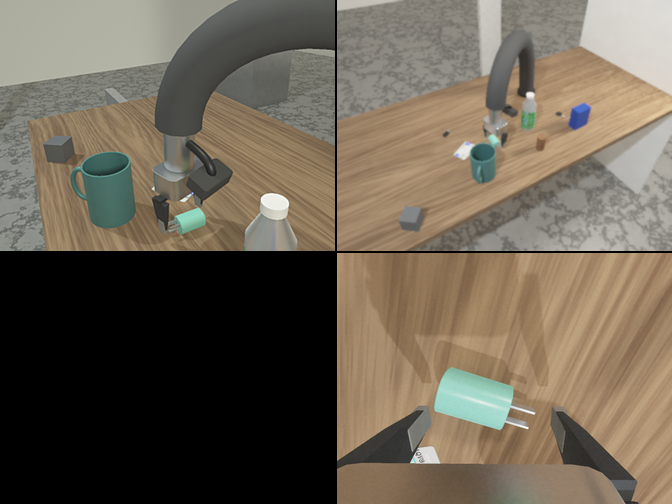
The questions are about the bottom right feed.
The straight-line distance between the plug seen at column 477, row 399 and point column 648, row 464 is 171 mm.
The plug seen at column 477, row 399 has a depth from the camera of 116 mm.
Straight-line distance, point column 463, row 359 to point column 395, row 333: 52 mm.
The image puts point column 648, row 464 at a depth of 167 mm.
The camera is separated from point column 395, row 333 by 131 mm.
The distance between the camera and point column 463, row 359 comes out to 136 mm.
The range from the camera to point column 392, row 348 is 135 mm.
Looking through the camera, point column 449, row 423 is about 157 mm away.
